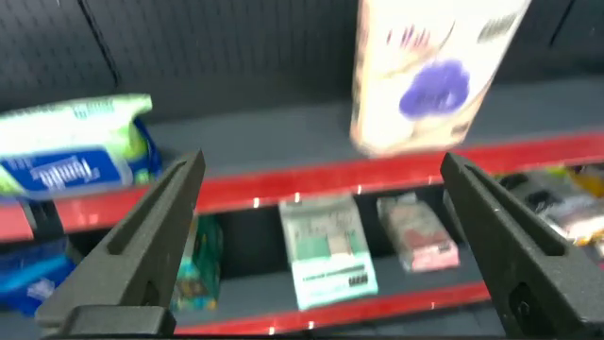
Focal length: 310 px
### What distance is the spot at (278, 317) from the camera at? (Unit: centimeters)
Estimated at 63.1 centimeters.

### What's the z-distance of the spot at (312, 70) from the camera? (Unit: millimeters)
Roughly 581 millimeters.

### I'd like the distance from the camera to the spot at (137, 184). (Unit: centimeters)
Roughly 36.6 centimeters.

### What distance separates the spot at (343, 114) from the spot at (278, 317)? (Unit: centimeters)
About 42.7 centimeters.

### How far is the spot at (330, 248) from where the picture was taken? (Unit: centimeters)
Approximately 67.1 centimeters.

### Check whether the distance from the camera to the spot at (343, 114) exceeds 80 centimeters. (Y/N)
N

